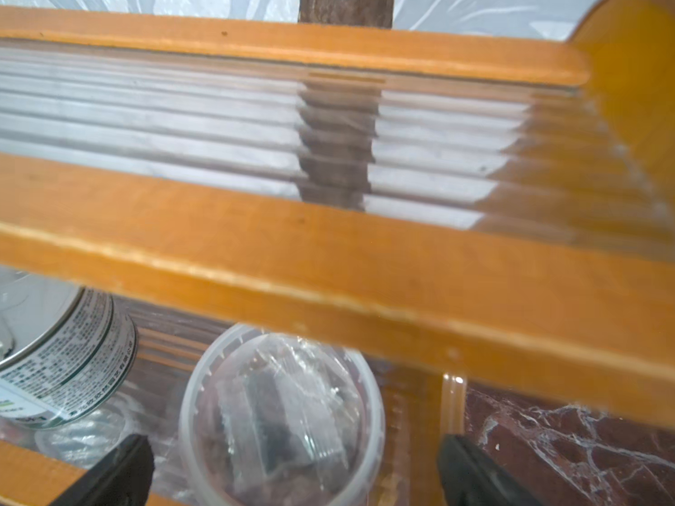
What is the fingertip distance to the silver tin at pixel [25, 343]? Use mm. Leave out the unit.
111
